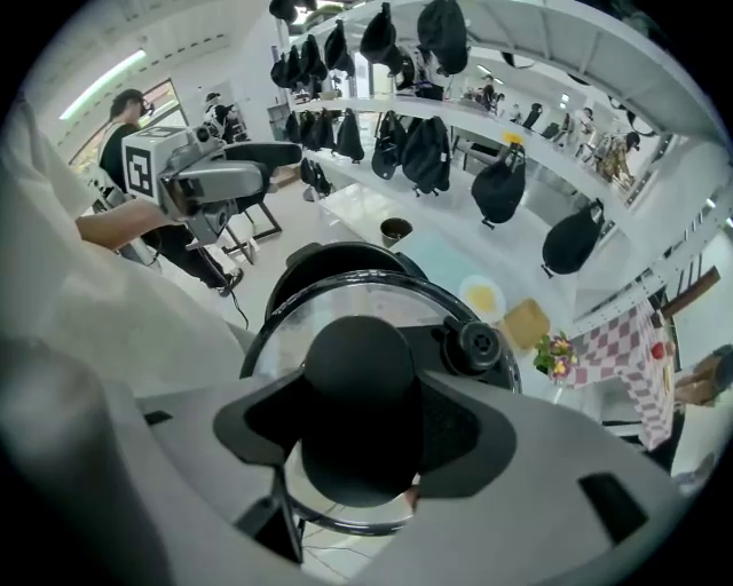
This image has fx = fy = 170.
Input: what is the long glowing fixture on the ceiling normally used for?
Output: it's used to light up the room.
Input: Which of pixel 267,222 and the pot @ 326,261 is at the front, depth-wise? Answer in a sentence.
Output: In the comparison between pixel 267,222 and the pot @ 326,261, the closer to the camera is the pot @ 326,261.
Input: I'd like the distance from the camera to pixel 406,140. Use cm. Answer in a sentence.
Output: The camera sees pixel 406,140 at a depth of 54.8 centimetres.
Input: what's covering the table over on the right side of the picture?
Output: a checkered tablecloth
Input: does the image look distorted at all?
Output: yes, it has a strong fisheye curve with dark, rounded corners.
